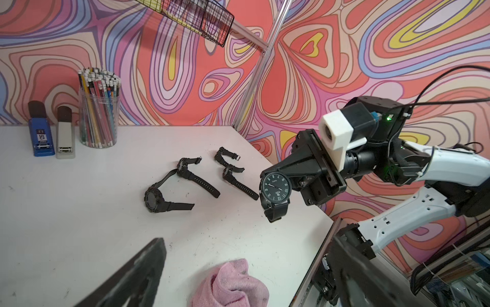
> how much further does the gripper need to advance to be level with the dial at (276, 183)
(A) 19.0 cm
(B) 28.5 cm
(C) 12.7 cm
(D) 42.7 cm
(C)
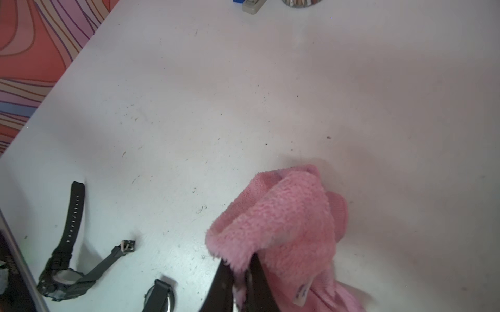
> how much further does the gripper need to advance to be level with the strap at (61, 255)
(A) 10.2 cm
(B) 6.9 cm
(A)
